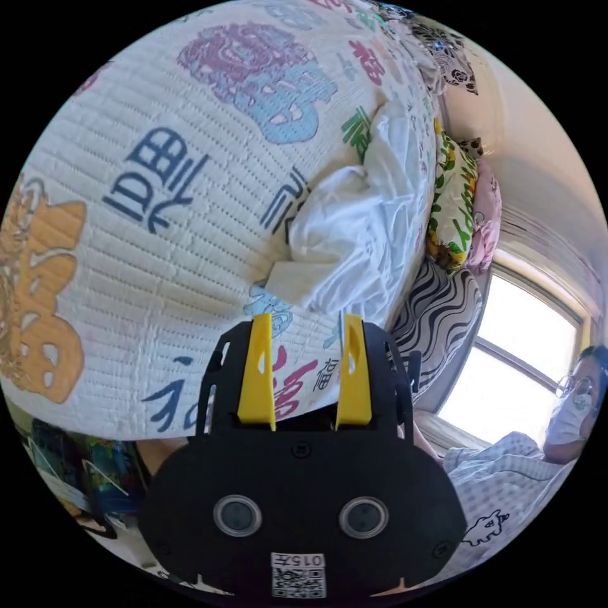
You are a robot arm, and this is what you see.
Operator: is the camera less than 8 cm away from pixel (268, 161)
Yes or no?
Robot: No
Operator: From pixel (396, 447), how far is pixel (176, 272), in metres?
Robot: 0.158 m
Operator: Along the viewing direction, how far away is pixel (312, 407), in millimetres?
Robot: 407 mm
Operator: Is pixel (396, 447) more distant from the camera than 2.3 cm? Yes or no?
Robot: Yes
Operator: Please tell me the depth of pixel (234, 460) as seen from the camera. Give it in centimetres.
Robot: 4.1 cm
